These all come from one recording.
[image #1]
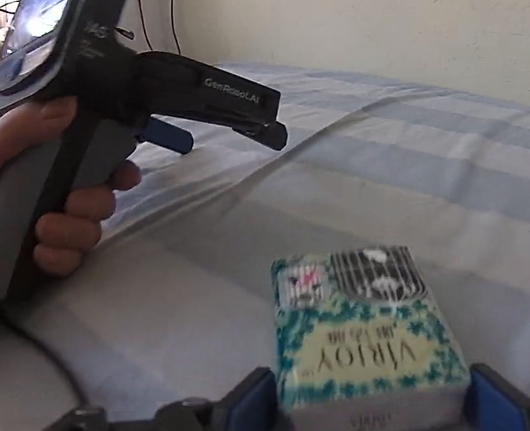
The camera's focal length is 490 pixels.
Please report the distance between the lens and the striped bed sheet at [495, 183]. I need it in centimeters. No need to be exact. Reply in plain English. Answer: 26 cm from the camera.
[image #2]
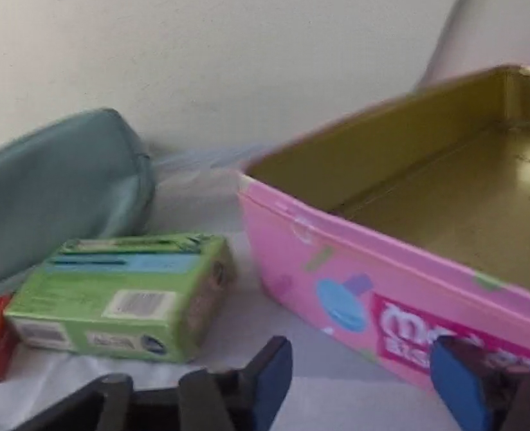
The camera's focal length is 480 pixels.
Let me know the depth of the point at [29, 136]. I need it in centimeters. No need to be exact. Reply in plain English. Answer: Close to 32 cm.
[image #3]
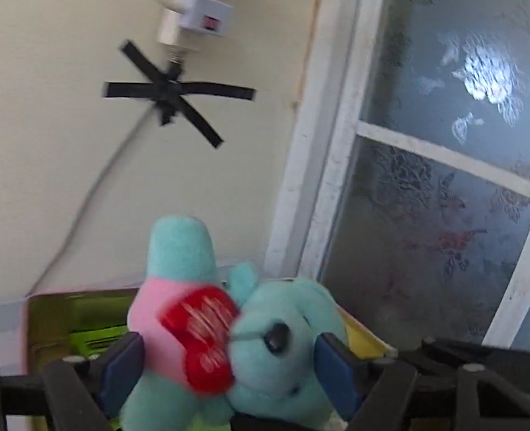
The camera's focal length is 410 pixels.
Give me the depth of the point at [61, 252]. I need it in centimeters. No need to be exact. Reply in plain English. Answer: Depth: 47 cm.
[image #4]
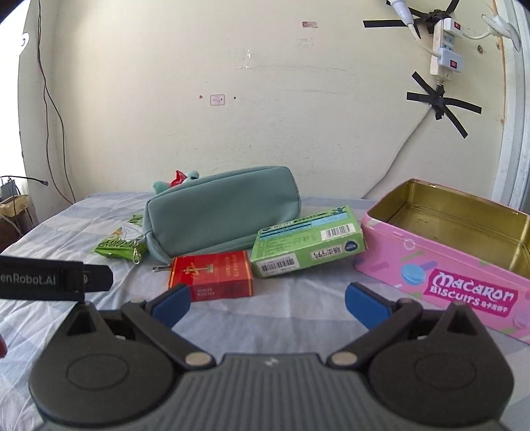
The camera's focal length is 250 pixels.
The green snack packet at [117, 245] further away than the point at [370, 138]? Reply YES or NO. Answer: NO
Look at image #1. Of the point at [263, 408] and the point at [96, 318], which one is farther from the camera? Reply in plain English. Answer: The point at [96, 318] is further away.
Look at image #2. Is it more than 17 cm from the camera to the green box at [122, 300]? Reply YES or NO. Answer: YES
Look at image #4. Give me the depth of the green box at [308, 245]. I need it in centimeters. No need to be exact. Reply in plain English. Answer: I'd estimate 26 cm.
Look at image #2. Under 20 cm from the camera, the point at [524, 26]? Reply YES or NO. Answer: NO
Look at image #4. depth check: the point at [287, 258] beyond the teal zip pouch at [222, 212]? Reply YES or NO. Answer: NO
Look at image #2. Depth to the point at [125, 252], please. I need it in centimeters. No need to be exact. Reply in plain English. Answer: Depth: 28 cm.
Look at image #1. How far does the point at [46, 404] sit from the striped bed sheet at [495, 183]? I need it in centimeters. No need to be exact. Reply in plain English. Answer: My estimate is 25 cm.
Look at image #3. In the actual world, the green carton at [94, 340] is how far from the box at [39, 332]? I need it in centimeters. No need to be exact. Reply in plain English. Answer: About 6 cm apart.
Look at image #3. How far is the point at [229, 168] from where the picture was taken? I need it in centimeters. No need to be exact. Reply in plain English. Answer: It's about 62 cm away.
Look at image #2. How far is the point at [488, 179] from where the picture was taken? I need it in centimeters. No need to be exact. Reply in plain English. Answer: 31 cm from the camera.
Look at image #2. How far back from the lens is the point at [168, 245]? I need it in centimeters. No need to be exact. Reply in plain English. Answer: 28 cm or so.
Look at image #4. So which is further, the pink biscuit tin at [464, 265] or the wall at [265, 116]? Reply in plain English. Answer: The wall, it's more distant.
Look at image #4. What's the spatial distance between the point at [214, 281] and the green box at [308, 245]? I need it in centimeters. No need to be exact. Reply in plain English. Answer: 10 cm or so.
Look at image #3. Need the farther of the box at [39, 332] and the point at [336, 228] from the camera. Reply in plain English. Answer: The point at [336, 228], by depth.
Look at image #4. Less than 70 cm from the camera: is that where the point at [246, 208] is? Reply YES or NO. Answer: YES
